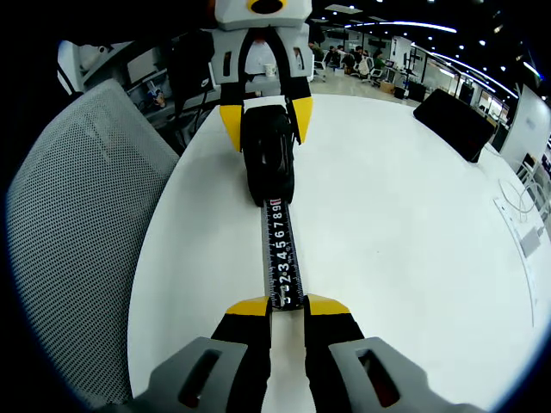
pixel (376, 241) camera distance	15.4 cm
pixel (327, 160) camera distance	23.1 cm
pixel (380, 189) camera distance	19.4 cm
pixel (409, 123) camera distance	33.6 cm
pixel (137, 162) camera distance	19.8 cm
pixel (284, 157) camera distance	14.8 cm
